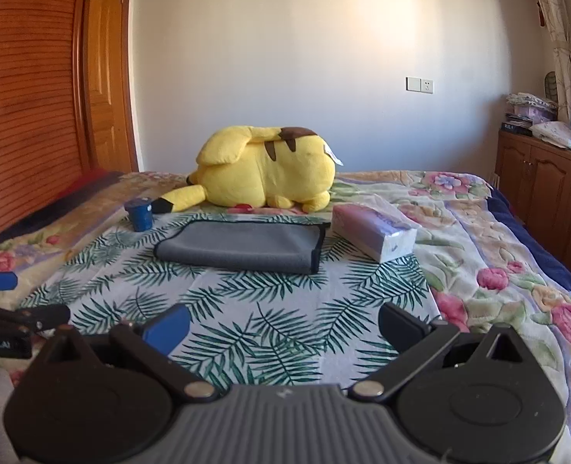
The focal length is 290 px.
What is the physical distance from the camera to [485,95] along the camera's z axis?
1.317 m

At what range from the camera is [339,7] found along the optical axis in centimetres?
129.6

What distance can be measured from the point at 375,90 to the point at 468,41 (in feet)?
2.442

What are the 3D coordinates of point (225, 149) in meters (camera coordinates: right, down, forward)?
(-0.156, -0.213, 0.713)

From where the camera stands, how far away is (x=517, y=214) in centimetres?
123.1

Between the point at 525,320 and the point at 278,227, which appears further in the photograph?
the point at 278,227

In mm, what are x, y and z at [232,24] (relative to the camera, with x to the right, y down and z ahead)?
(-330, -1295, 1428)

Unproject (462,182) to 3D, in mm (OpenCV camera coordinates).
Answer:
(629, -178, 872)

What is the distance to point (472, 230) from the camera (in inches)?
24.10

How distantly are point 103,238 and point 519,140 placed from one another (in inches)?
75.80

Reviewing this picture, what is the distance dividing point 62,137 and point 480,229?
4.399 feet

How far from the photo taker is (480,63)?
123.8 cm

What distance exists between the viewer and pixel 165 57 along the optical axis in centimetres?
156.5

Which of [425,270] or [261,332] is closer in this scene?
[261,332]

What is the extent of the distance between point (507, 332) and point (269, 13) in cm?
189.1

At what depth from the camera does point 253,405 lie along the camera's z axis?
0.050m

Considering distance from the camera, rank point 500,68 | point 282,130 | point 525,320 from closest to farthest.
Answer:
point 525,320 → point 282,130 → point 500,68

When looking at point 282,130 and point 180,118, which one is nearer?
point 282,130

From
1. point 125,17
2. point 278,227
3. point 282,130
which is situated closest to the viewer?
point 278,227

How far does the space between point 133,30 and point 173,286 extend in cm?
210.7

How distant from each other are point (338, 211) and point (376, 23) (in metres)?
1.472

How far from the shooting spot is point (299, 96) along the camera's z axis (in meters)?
1.581

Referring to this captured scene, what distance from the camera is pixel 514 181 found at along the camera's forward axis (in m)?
1.250
